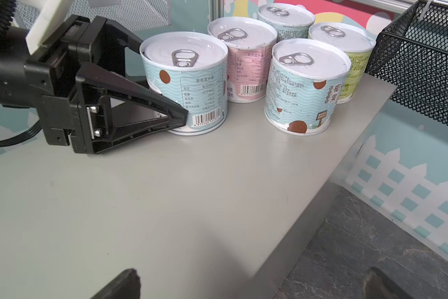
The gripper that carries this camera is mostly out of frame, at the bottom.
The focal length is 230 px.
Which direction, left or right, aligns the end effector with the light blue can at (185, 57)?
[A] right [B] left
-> [B] left
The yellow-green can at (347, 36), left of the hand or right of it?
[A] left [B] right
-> [B] right
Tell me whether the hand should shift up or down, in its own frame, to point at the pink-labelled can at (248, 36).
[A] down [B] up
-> [B] up
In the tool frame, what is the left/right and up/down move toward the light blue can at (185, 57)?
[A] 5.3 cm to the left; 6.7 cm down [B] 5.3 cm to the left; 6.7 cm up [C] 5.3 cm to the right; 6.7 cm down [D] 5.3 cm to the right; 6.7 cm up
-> [B] 5.3 cm to the left; 6.7 cm up
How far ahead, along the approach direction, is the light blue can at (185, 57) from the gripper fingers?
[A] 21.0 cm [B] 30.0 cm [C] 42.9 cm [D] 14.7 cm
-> [D] 14.7 cm
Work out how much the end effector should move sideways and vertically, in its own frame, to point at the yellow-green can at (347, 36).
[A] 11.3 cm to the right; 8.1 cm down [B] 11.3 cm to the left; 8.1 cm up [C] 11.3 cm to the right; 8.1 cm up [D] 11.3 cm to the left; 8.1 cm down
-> [C] 11.3 cm to the right; 8.1 cm up
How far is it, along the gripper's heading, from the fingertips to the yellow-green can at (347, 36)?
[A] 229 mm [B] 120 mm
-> [A] 229 mm
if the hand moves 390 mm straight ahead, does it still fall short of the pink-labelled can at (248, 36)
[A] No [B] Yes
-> [A] No
